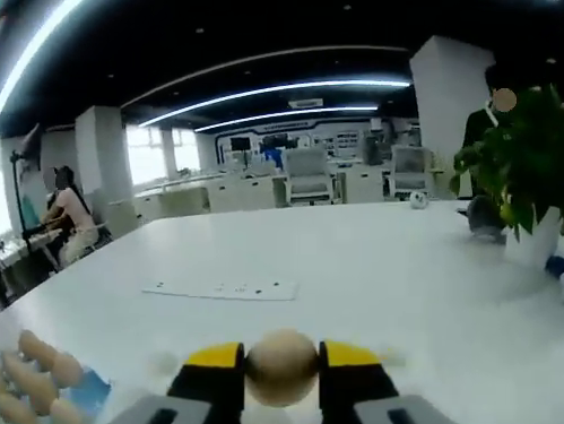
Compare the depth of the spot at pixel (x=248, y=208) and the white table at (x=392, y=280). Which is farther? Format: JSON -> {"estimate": "spot at pixel (x=248, y=208)"}
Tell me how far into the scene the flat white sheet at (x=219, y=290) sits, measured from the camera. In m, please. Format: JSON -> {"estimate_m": 0.37}
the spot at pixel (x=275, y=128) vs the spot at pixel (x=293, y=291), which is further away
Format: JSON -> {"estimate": "spot at pixel (x=275, y=128)"}
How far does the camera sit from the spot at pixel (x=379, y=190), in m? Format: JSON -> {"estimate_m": 2.31}
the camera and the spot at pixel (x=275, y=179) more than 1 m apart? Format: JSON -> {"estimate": true}
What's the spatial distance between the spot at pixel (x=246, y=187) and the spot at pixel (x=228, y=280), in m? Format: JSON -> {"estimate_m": 2.19}
